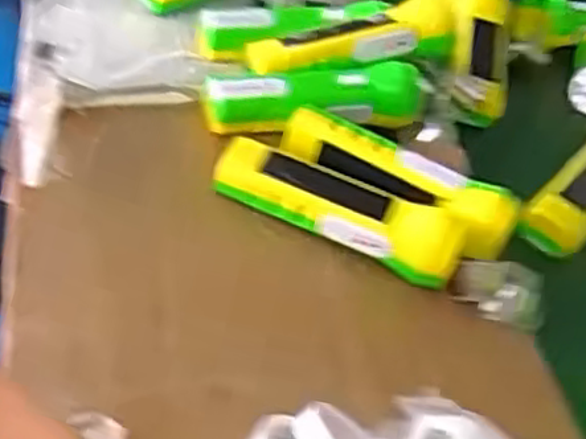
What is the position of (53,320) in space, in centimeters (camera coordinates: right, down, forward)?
(-14.2, 6.0, 49.0)

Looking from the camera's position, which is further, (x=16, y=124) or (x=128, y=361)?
(x=16, y=124)

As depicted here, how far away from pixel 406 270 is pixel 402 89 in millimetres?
157

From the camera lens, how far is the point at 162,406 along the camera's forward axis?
0.478 m

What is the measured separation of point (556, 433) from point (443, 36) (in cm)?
29.3

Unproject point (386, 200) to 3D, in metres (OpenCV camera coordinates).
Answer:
(0.059, -0.013, 0.565)

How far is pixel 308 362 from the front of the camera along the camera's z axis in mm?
509

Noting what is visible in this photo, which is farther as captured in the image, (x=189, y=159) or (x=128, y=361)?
(x=189, y=159)

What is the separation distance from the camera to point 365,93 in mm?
633

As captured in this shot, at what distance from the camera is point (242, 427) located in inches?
18.73

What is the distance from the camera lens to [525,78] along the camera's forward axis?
2.473 feet

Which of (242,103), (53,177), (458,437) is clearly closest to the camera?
(458,437)

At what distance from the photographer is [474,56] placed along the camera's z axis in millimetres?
765

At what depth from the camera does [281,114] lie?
607mm

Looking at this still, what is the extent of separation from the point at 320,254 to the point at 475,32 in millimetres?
301

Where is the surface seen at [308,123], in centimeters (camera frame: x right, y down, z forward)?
(1.0, -6.7, 59.6)

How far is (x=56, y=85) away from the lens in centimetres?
54.1

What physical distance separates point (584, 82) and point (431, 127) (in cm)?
16.6

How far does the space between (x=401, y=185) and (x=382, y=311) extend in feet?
0.290

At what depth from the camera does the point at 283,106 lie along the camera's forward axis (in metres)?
0.606

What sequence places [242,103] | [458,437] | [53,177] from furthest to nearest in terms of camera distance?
[242,103] → [53,177] → [458,437]

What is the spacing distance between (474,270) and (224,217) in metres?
0.162

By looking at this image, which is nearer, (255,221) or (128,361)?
(128,361)
